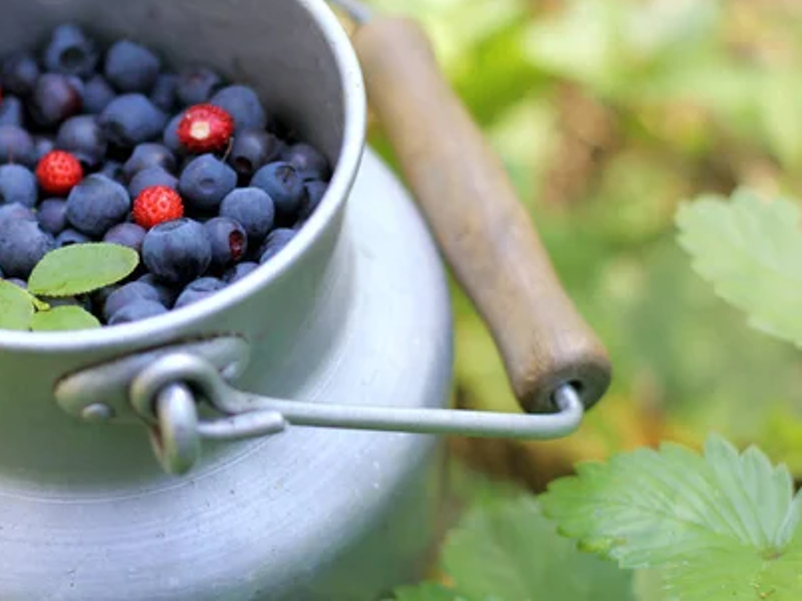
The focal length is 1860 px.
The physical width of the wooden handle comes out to 1.7 cm.
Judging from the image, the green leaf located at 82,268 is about 1.8 cm long.
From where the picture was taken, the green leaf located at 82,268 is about 30.5 cm away.
